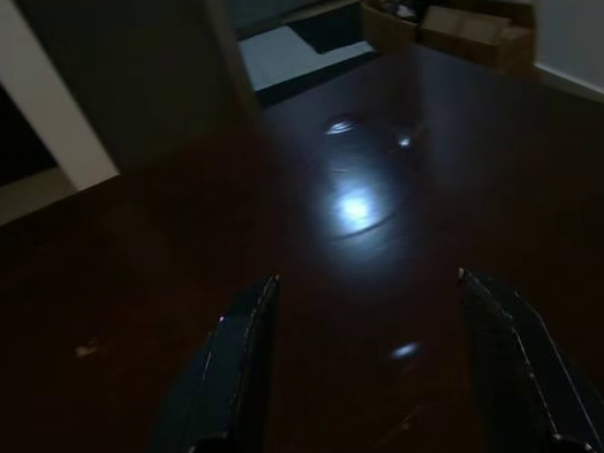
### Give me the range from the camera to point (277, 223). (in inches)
14.9 inches

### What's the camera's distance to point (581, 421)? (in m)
0.065 metres

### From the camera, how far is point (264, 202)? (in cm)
40.7 centimetres

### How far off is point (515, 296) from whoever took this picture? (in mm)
89 millimetres

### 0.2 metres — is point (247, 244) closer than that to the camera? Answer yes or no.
No

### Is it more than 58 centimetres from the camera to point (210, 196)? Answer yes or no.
No

